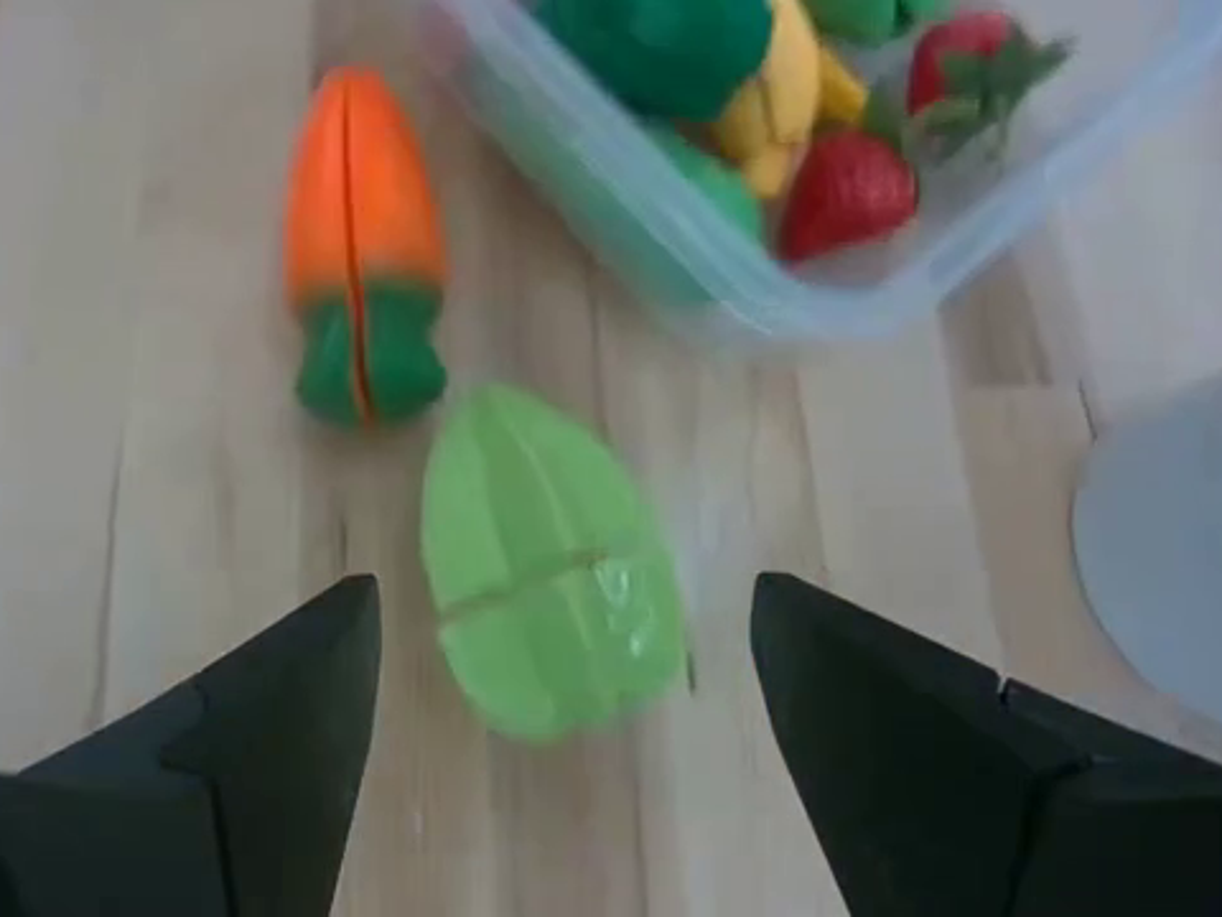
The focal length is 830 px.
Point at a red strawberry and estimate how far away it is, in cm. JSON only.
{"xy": [851, 202], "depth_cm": 20.9}
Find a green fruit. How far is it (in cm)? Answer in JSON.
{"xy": [546, 548], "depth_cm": 17.0}
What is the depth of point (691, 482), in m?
0.214
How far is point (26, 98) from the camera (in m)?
0.223
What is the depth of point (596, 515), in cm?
17.5
